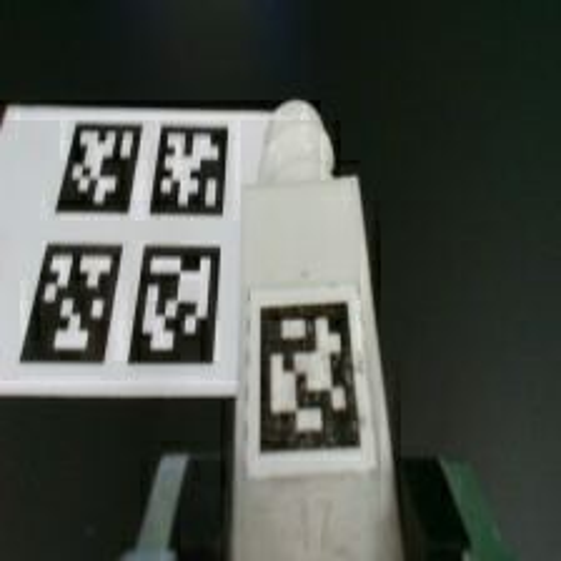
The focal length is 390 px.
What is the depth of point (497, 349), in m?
0.233
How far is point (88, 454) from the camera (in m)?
0.208
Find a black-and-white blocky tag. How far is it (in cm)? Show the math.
Position in the image: (179, 294)
Opposite edges: (138, 303), (216, 308)
Apparent size = √((216 - 138)² + (308 - 303)²) = 78 px
Physical size ≈ 4.7 cm
Distance = focal length × physical size / apparent size = 390 × 4.7 / 78 = 23.5 cm
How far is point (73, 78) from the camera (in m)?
0.303
